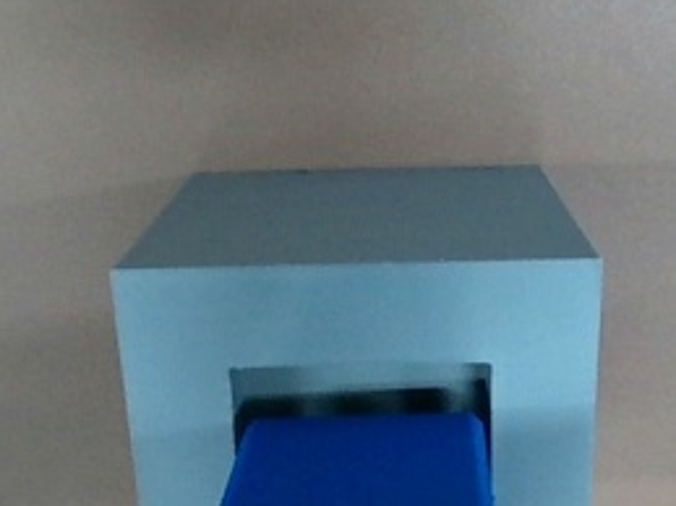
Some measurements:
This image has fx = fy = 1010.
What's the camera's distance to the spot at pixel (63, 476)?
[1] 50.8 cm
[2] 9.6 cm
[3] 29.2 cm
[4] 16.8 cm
3
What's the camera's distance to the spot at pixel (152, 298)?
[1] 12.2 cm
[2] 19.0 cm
2
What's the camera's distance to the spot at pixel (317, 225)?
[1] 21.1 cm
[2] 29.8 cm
1
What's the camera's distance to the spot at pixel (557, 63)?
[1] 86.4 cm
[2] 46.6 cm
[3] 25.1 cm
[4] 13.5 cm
3
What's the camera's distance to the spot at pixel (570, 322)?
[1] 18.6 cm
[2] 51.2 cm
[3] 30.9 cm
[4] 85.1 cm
1
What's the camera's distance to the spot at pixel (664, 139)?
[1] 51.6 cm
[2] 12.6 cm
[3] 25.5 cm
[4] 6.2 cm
3
